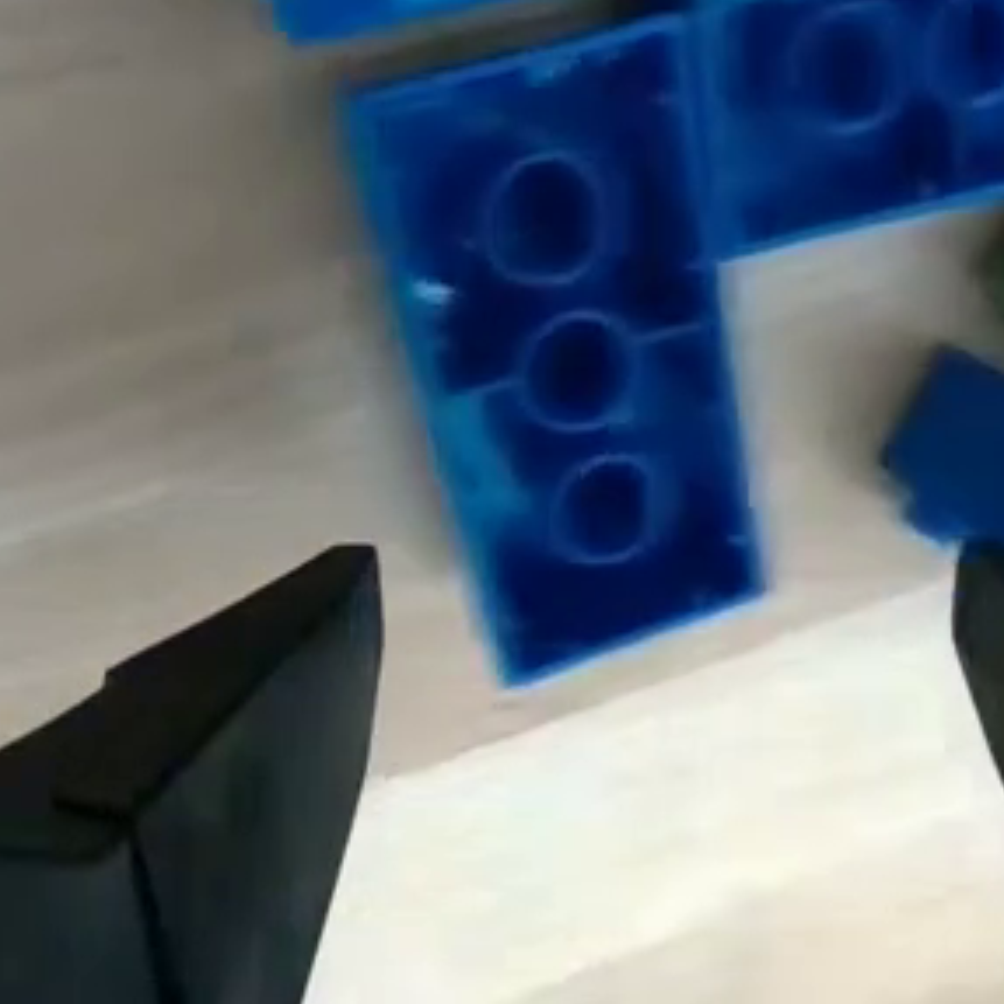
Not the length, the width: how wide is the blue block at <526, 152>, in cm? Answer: 3.0 centimetres
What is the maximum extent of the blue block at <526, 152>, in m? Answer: 0.060 metres
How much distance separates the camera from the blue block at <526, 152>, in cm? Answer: 10.2 centimetres
